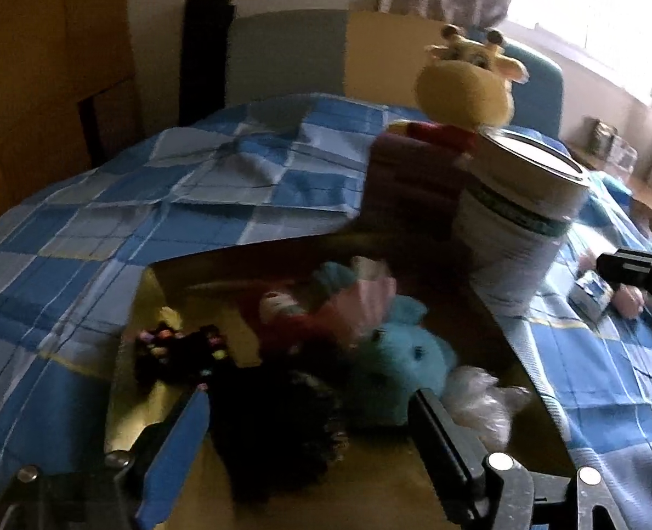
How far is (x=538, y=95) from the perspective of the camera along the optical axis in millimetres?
855

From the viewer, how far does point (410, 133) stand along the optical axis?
0.401 m

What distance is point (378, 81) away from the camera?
35.61 inches

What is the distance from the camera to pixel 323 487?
18.7 cm

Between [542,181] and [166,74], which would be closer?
[542,181]

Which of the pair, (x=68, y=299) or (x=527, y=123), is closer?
(x=68, y=299)

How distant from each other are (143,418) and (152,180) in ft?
1.583

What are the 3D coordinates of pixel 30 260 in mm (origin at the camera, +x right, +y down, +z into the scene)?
(-456, -22, 374)

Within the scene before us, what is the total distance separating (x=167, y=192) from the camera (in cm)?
50.7

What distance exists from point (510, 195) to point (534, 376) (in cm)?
16.3

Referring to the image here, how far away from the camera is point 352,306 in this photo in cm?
25.0

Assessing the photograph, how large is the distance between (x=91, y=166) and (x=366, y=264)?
45.31 inches

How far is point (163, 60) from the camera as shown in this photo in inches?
42.72

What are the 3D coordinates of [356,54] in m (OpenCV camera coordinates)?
(0.100, -0.642, 0.879)

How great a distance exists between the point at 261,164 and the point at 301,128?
0.531ft

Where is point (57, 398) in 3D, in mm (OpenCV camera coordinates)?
(-242, 113, 213)

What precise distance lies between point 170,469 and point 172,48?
4.863 feet

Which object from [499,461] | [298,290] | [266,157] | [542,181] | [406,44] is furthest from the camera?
[406,44]

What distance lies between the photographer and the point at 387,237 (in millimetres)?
334

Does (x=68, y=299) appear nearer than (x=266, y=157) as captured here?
Yes

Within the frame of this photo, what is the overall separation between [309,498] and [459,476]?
0.157 m

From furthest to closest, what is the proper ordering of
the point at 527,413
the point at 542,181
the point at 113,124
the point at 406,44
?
the point at 113,124 → the point at 406,44 → the point at 542,181 → the point at 527,413

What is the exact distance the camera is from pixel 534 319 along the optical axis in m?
0.325
